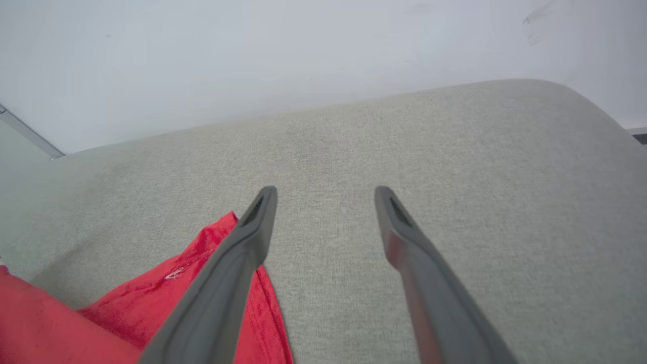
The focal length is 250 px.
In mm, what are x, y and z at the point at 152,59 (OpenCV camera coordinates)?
(-396, -278, 558)

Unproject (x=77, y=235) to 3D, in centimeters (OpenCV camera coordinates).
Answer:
(-32.4, 7.5, 30.9)

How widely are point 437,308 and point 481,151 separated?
253mm

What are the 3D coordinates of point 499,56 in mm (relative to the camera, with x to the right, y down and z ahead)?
(356, -246, 483)

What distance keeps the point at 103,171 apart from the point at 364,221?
467 mm

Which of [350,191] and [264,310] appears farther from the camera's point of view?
[350,191]

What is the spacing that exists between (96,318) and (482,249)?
0.352 m

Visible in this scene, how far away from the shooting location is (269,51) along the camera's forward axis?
522mm

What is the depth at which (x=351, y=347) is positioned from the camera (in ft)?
0.558

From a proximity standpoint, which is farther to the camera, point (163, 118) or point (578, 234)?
point (163, 118)

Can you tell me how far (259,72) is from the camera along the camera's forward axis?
558 mm

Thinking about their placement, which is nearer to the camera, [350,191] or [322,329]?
[322,329]

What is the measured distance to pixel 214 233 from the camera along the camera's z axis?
0.242 metres

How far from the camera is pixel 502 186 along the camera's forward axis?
22.7 centimetres

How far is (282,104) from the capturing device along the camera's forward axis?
2.009 feet

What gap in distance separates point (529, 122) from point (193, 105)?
2.283 feet

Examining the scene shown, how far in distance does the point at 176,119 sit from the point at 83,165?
266 millimetres

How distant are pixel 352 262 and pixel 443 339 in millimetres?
157

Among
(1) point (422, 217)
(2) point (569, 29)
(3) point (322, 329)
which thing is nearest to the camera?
(3) point (322, 329)

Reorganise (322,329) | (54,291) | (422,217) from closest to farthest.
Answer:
(322,329)
(422,217)
(54,291)

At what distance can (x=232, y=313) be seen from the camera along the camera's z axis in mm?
64

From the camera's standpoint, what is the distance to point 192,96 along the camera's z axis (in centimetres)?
62.2

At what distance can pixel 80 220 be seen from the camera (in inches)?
12.99
